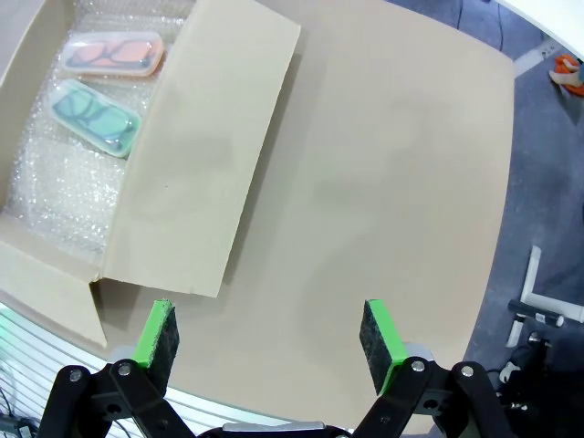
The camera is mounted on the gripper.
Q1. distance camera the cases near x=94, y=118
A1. 35.9cm

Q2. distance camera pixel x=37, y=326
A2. 37.4cm

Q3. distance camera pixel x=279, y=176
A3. 38.4cm

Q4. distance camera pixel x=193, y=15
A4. 29.0cm

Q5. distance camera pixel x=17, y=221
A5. 36.2cm

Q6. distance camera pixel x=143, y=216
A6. 29.6cm

